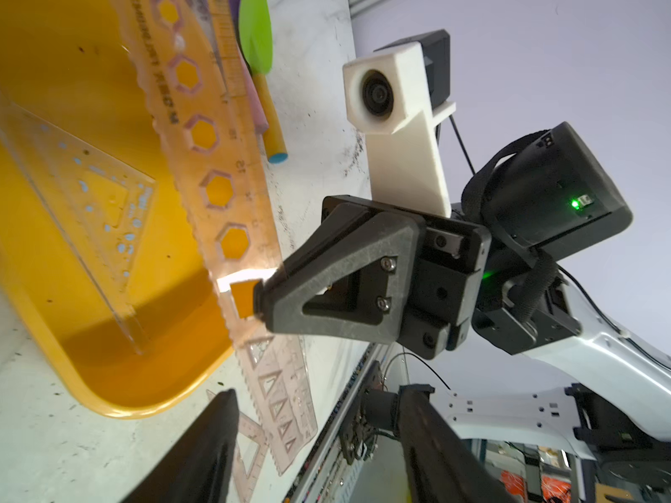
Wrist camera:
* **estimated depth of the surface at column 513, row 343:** 22.7 cm
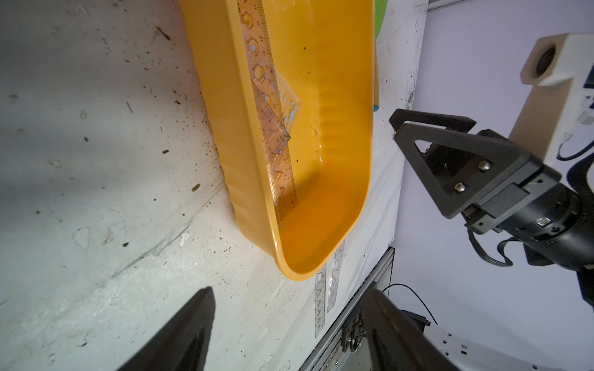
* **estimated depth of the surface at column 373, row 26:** 20.1 cm
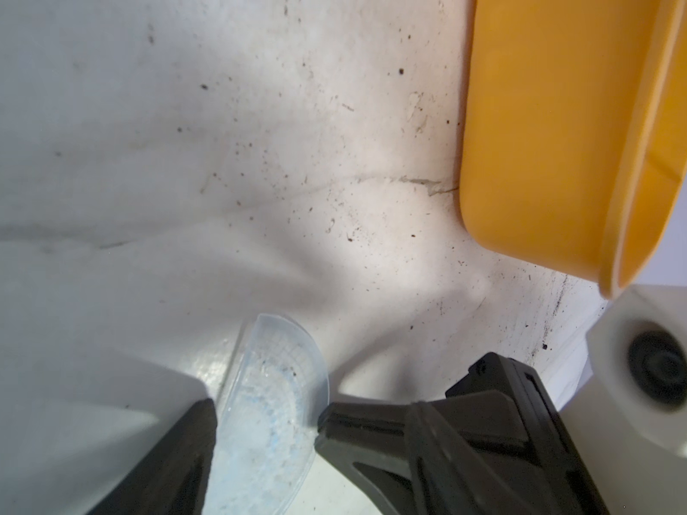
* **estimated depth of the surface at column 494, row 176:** 13.4 cm
